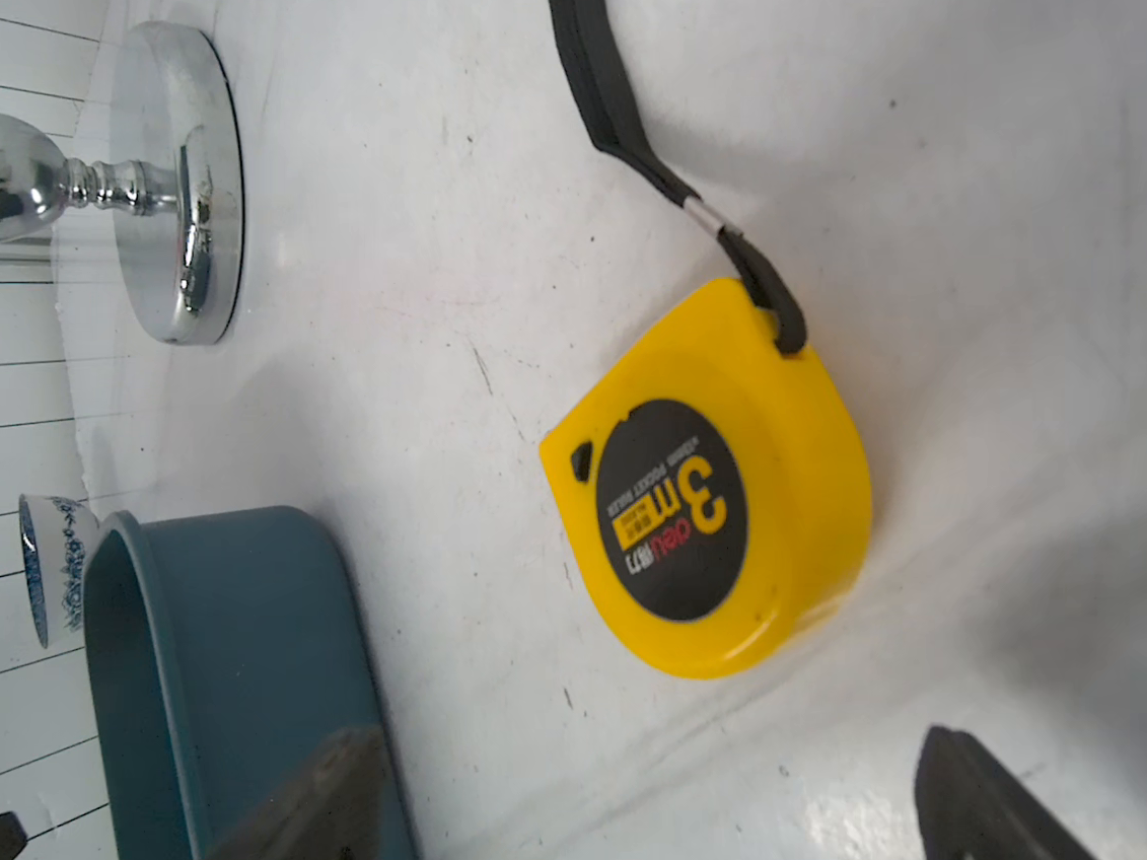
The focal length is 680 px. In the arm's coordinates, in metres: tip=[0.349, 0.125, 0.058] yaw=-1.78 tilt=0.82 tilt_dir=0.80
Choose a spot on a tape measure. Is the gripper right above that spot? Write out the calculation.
Tape measure: at (707, 500)
Spot straight below the gripper: (814, 659)
Error right in the picture ≈ -0.005 m
Error up in the picture ≈ 0.032 m
Picture right, in the arm's axes = (cos(yaw), sin(yaw)) = (cos(-1.78), sin(-1.78)) = (-0.208, -0.978)
Picture up, in the arm's axes = (-sin(yaw), cos(yaw)) = (0.978, -0.208)
Move = error right · picture right + error up · picture up = -0.005 · (-0.208, -0.978) + 0.032 · (0.978, -0.208) = (0.032, -0.002) m
Goal = tip + move = (0.349, 0.125) + (0.032, -0.002) = (0.381, 0.123) m
Length of the move = √(0.032² + (-0.002)²) = 0.032 m
Lined up (within 0.02 m)? 0.032 ≥ 0.02, so no
